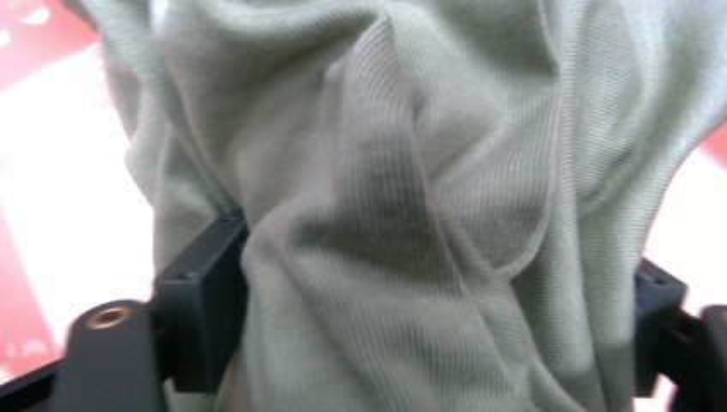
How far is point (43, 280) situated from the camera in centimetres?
11.7

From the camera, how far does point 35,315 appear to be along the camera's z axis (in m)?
0.11

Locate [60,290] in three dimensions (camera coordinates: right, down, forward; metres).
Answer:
(-0.095, 0.027, 0.116)

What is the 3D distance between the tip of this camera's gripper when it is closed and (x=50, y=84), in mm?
139

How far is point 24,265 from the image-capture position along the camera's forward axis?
11.8cm

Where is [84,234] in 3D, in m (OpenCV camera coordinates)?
(-0.091, 0.009, 0.121)

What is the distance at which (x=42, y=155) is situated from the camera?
13.1 centimetres

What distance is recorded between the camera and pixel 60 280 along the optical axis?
11.7cm

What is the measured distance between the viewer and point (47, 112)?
0.14 meters

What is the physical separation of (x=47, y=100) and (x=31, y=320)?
0.08 metres

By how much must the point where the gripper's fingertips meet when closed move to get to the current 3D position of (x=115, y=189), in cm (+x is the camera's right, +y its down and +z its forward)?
(-9.3, -1.3, 1.1)

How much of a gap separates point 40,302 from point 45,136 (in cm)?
6.0

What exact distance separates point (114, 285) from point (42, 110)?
75mm

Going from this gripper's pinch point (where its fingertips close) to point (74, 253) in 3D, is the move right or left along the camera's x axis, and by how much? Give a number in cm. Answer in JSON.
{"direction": "left", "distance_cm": 10.3}

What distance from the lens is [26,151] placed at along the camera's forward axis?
0.13m

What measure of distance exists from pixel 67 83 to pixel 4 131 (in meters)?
0.03

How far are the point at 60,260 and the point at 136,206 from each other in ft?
0.09

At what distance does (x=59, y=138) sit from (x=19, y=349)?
0.07m

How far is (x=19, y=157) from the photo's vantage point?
0.431 feet

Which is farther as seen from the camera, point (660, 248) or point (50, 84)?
point (50, 84)

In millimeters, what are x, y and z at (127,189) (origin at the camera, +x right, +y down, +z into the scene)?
(-79, -6, 124)

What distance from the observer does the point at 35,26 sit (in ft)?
0.41
